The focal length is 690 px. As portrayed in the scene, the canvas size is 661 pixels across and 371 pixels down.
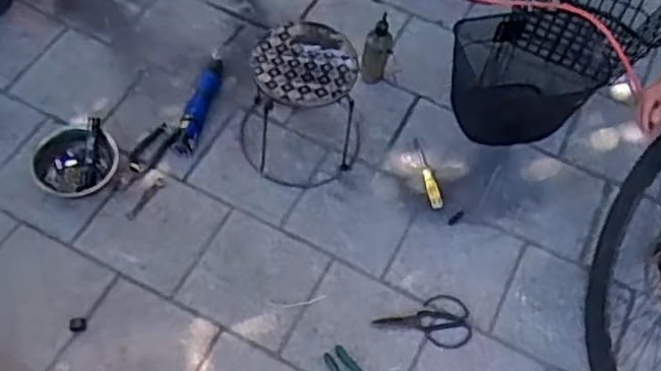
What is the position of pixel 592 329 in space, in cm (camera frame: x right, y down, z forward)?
(53.1, 29.3, 140.3)

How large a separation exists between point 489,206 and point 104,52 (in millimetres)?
1005

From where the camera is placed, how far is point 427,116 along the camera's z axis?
1692 mm

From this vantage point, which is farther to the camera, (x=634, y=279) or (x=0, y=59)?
(x=0, y=59)

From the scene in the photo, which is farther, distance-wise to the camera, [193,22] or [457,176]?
[193,22]

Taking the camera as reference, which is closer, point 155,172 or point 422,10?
point 155,172

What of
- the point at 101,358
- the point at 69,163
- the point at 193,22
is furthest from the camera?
the point at 193,22

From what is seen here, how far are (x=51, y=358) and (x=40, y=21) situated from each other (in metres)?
0.87

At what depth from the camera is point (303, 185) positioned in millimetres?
1578

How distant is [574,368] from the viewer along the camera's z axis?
140.9 cm

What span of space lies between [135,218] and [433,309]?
0.68m

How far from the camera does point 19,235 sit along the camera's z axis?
1458 millimetres

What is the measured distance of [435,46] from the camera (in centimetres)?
179.8

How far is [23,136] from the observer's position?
1.60 metres

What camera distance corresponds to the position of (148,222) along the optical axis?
4.966ft

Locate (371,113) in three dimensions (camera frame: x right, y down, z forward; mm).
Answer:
(100, -176, 1687)

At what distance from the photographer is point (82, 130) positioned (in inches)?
60.31

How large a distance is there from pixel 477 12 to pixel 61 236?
1154 mm

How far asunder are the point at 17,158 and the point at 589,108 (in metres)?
1.35

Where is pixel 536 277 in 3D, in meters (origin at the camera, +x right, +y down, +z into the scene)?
(0.448, 0.201, 1.504)

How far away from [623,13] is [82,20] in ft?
4.57

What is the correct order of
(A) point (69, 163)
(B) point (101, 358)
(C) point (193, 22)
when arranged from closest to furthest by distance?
1. (B) point (101, 358)
2. (A) point (69, 163)
3. (C) point (193, 22)

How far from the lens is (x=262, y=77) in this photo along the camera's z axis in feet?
4.52
